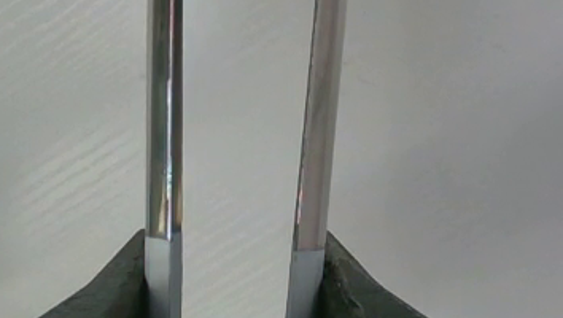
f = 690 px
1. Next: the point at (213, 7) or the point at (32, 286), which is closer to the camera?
The point at (213, 7)
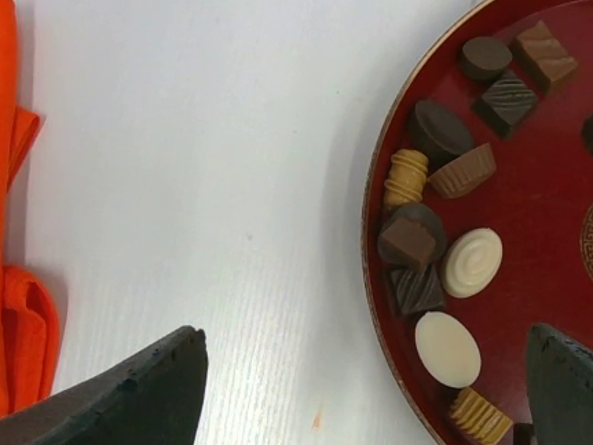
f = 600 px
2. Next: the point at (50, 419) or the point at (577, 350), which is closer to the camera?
The point at (50, 419)
